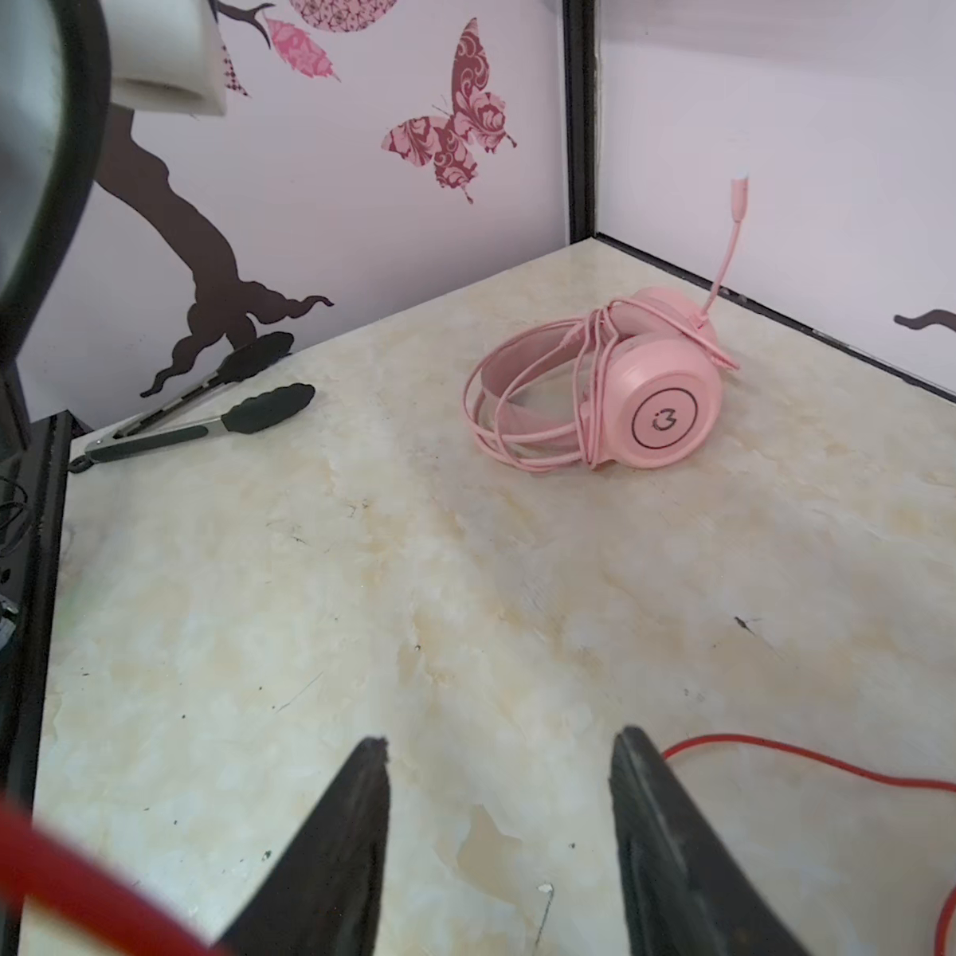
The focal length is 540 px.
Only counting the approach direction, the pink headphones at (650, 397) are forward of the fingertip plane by 302 mm.
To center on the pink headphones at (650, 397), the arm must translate right.
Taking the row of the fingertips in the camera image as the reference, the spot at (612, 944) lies below it.
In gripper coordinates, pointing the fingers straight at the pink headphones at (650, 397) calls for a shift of 115 mm right and 54 mm down.
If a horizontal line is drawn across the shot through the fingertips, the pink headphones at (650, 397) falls above it.
